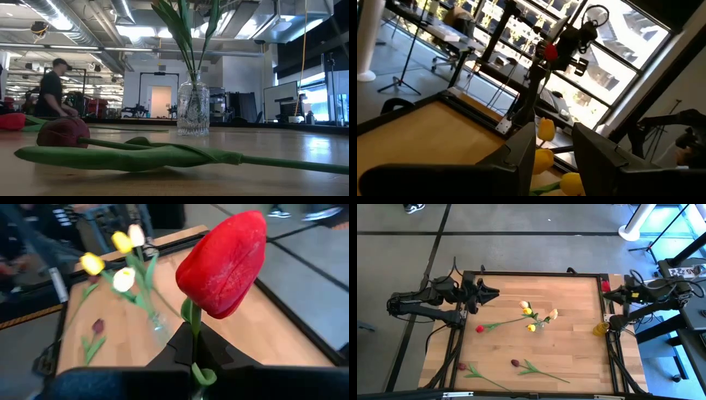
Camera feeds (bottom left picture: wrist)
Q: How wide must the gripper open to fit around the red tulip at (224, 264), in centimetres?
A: 3.3 cm, roughly.
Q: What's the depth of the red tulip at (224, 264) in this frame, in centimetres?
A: I'd estimate 8.1 cm.
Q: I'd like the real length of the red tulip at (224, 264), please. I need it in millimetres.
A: It's about 52 mm long.
